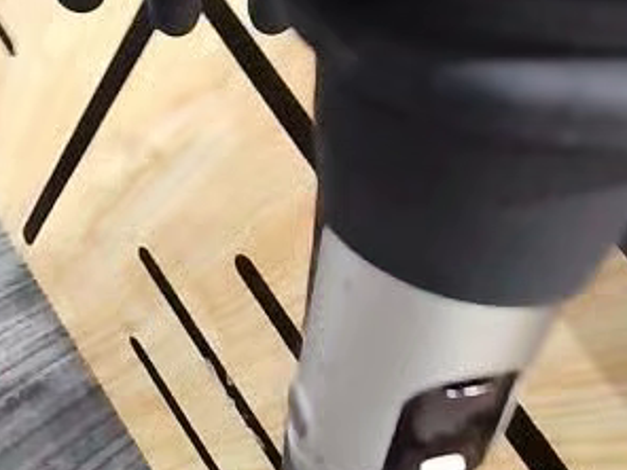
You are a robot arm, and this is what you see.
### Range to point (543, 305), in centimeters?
About 6.8 cm

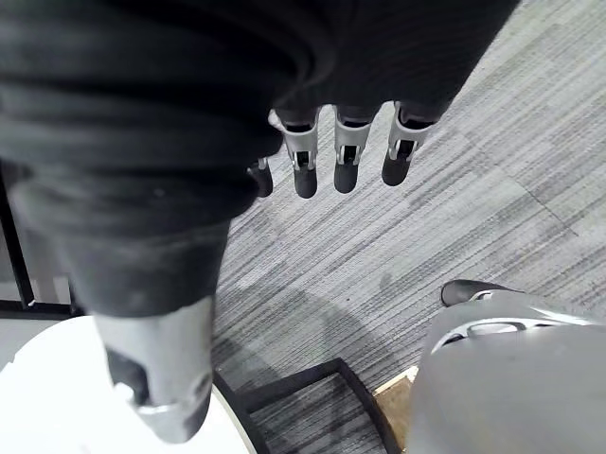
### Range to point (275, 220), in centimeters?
About 90.7 cm

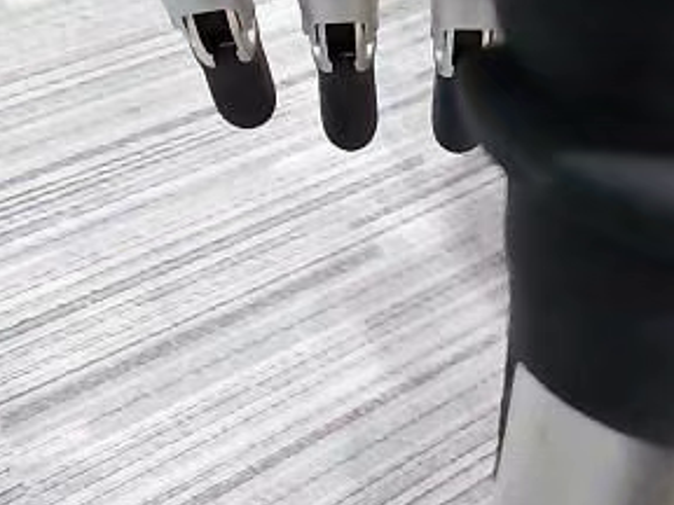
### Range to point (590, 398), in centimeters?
About 6.0 cm

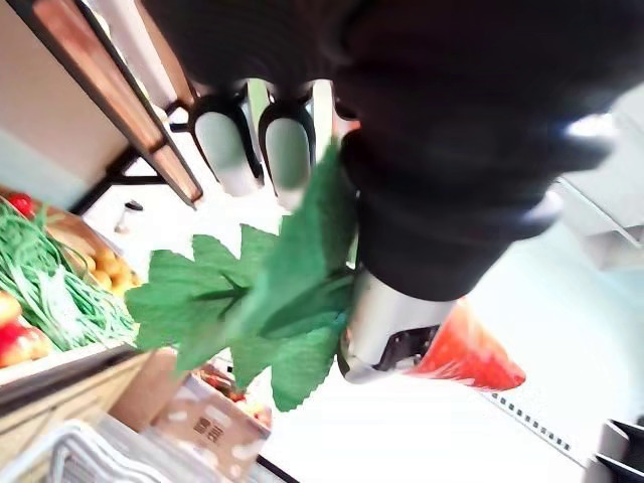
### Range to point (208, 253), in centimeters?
About 11.6 cm

